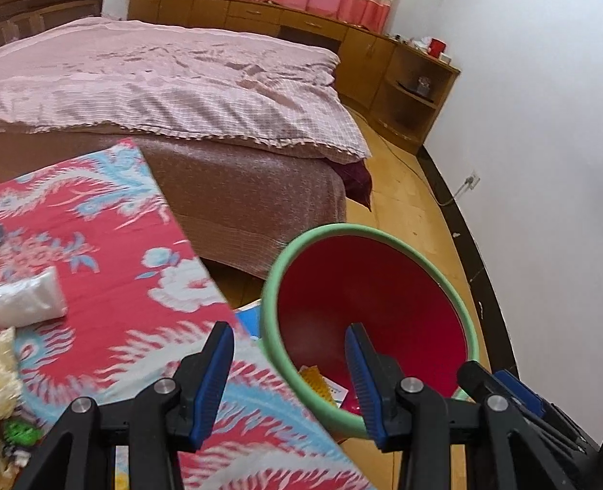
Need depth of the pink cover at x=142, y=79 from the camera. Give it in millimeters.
633 millimeters

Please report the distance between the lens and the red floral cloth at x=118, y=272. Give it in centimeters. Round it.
21 centimeters

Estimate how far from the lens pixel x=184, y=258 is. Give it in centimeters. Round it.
24 centimeters

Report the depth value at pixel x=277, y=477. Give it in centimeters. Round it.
14 centimeters

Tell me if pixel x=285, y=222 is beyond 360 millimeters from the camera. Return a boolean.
true

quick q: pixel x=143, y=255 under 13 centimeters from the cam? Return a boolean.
false

